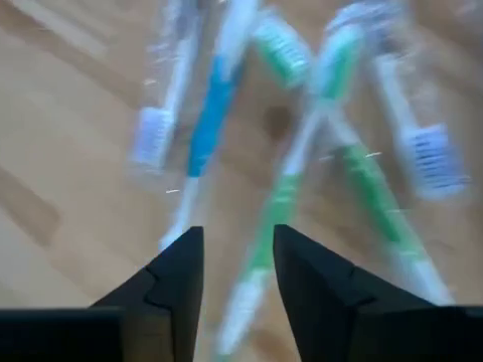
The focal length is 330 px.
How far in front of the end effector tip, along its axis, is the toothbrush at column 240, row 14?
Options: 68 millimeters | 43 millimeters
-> 68 millimeters
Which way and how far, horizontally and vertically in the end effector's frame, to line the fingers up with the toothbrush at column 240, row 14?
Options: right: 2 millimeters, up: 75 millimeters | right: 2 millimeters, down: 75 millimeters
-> right: 2 millimeters, up: 75 millimeters
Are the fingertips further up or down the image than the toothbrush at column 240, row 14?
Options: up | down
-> down
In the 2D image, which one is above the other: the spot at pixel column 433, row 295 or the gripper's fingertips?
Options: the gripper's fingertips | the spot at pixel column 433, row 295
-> the gripper's fingertips
